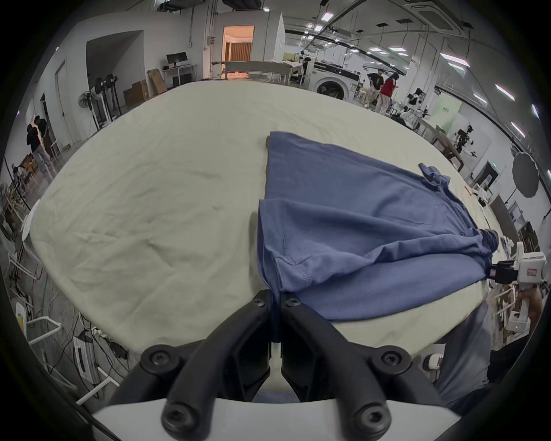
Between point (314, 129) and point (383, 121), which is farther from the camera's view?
point (383, 121)

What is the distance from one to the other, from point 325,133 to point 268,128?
0.434 ft

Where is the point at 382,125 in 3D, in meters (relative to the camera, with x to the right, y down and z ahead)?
(0.498, -0.445, 0.567)

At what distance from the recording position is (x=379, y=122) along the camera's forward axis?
0.589 m

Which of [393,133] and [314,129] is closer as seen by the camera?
[314,129]

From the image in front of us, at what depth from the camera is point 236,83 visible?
25.74 inches

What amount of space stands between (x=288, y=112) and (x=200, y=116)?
23.0 centimetres

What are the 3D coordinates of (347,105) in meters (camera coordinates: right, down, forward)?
(0.385, -0.623, 0.679)

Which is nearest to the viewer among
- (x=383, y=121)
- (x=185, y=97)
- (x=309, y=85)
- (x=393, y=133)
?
(x=185, y=97)

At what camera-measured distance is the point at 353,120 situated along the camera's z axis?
47.6cm

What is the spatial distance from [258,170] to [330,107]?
0.555 metres

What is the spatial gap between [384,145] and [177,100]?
71.1cm

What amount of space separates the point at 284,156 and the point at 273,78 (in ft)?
22.356

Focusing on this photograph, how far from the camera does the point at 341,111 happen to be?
521 mm

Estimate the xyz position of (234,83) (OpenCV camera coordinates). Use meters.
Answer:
(-0.223, -0.737, 0.651)

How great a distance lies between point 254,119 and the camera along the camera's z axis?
12.42 inches

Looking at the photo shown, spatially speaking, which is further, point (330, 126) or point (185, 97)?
point (185, 97)

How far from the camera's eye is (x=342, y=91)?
4.922 ft

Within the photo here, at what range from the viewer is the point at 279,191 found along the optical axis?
203 mm

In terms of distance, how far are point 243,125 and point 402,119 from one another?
536.7 cm

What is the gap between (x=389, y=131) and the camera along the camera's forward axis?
52.5 centimetres

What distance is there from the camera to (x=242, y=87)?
573 millimetres

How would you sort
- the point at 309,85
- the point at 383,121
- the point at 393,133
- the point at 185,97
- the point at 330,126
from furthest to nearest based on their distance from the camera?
the point at 309,85
the point at 383,121
the point at 393,133
the point at 185,97
the point at 330,126
